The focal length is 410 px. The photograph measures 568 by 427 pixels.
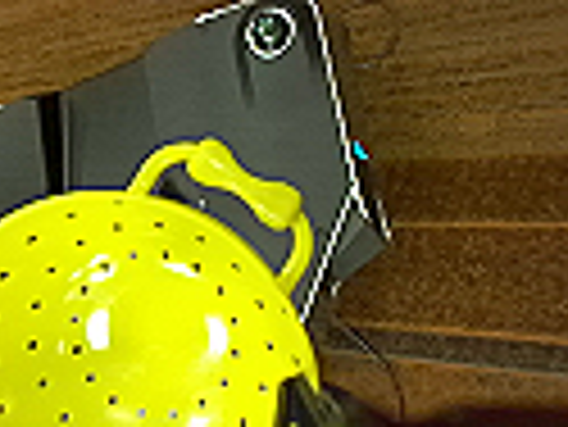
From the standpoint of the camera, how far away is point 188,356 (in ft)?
0.495

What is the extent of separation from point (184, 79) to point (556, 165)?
0.540 metres

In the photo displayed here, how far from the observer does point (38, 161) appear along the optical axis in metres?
0.573

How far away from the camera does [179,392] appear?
0.486 feet

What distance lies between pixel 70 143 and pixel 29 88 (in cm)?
49.1

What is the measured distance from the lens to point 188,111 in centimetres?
48.6

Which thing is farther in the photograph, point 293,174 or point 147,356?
point 293,174

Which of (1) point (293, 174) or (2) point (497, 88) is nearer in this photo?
(1) point (293, 174)

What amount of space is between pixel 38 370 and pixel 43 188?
1.702 ft

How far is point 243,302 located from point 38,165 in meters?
0.553

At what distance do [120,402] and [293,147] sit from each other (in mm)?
341

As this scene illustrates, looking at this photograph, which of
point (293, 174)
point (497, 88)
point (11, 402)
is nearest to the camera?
point (11, 402)

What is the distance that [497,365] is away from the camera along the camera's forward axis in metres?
0.659

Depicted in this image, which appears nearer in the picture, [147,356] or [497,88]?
[147,356]

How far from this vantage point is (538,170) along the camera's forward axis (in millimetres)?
636

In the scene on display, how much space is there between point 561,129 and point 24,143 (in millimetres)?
780

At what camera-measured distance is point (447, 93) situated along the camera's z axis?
65.0cm

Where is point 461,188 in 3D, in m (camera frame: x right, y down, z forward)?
(0.268, -0.038, 0.656)

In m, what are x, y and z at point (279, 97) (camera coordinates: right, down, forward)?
(-0.006, -0.128, 0.453)

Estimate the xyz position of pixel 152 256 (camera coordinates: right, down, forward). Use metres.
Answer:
(-0.050, 0.016, 0.151)

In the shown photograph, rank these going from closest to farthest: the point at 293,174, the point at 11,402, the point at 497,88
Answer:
1. the point at 11,402
2. the point at 293,174
3. the point at 497,88

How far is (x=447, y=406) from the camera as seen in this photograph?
72.8 cm

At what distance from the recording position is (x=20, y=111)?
1.893ft
